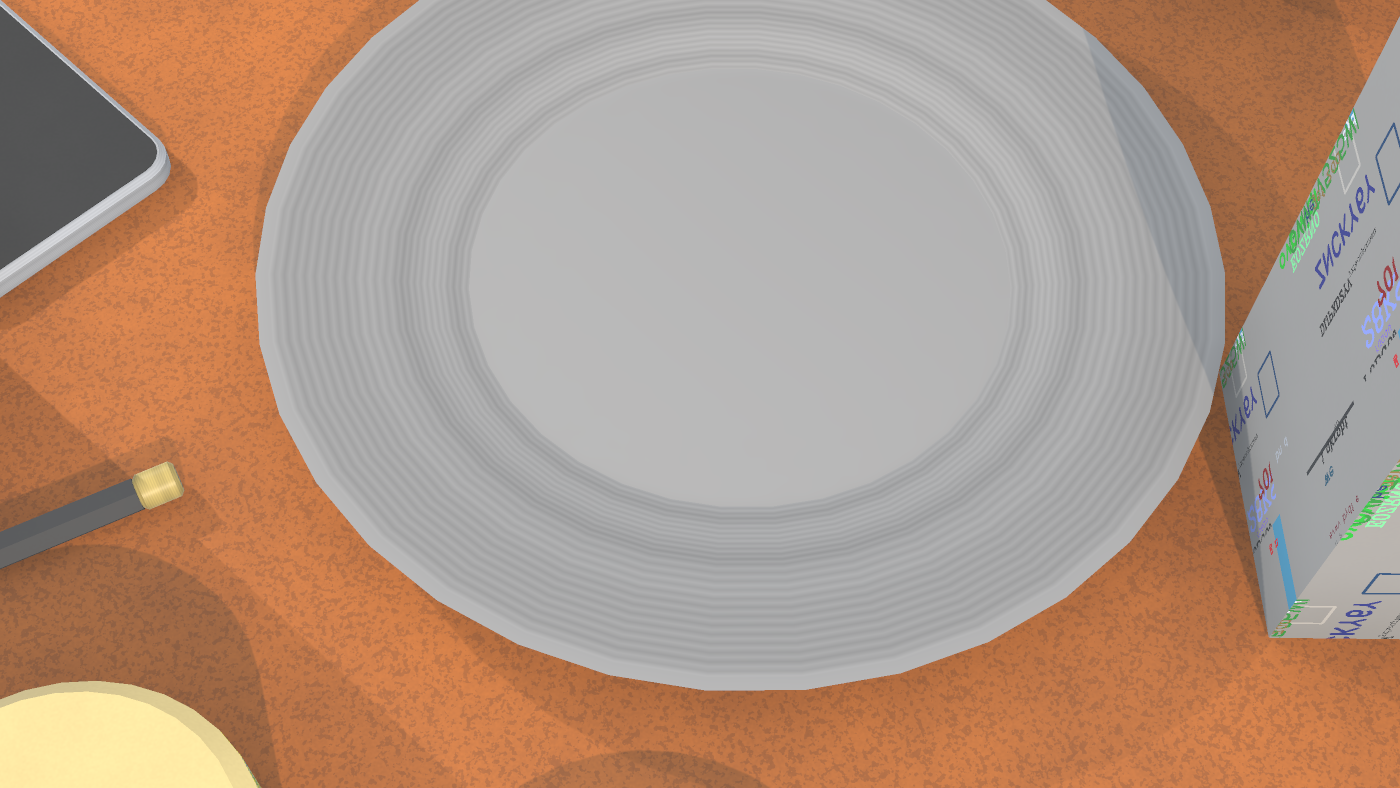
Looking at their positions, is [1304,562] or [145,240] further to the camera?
[145,240]

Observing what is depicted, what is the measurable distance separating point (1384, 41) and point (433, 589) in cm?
32.3

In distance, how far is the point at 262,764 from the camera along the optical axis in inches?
14.75

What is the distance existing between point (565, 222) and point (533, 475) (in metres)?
0.080

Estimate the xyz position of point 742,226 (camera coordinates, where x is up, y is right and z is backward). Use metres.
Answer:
(0.045, 0.011, -0.452)

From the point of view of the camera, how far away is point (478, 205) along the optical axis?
1.488 ft

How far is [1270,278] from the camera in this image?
39.5cm

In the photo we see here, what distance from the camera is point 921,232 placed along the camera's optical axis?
0.451 meters

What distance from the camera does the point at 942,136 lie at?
0.469 m

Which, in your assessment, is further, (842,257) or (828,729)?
(842,257)

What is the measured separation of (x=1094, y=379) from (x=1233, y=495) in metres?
0.044

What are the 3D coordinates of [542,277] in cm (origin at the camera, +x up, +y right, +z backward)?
(3.1, -4.1, -44.2)

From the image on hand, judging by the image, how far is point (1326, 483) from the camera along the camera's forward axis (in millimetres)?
359

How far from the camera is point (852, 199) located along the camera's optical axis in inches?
17.99

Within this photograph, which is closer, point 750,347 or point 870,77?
point 750,347

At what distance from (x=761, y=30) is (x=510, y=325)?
121mm

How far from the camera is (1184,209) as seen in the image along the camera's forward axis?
1.449 ft
